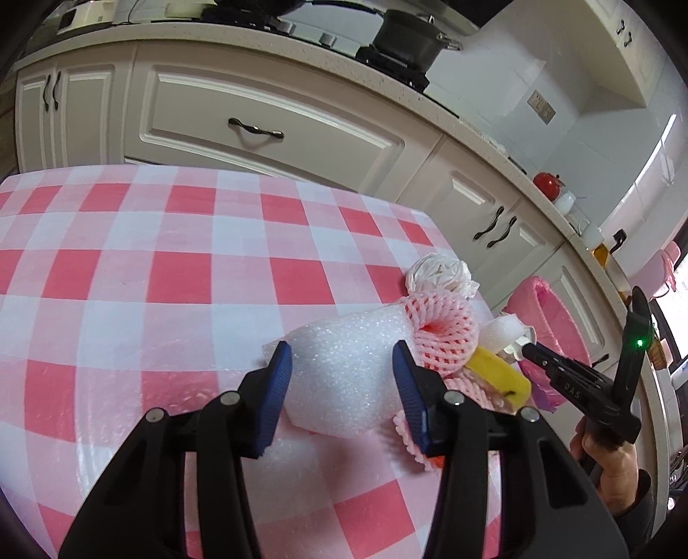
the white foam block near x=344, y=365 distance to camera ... 12.5 cm
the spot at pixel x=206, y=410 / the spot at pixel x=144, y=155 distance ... 70.9 cm
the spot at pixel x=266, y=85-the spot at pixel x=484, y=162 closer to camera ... The spot at pixel x=266, y=85
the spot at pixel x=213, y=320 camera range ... 18.8 cm
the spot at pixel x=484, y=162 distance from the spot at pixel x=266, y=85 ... 50.9 cm
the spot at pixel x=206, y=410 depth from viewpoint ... 6.9 cm
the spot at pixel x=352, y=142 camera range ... 50.4 cm
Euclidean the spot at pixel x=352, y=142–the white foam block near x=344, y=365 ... 50.8 cm
